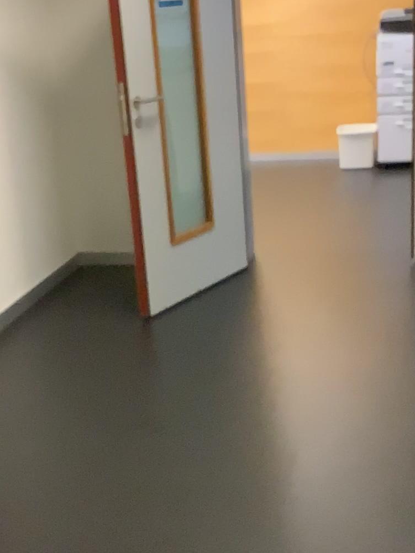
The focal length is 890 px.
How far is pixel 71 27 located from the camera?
4.91m

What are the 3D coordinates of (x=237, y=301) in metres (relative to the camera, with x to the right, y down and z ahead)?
(0.15, 0.12, 4.35)

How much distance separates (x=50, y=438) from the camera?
3.09 meters

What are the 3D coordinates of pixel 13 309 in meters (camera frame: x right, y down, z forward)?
(-0.95, 0.16, 4.37)

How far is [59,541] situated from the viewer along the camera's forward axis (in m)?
2.46

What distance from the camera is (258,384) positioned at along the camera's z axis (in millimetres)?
3390

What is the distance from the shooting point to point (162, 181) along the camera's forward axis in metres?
4.28

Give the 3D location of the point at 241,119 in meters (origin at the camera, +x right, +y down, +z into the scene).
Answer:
(0.19, -0.85, 4.84)

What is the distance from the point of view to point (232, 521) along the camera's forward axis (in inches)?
98.4

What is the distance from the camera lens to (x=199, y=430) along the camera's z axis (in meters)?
3.07

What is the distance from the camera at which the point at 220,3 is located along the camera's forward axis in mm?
4467

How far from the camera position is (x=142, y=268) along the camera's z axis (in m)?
4.17
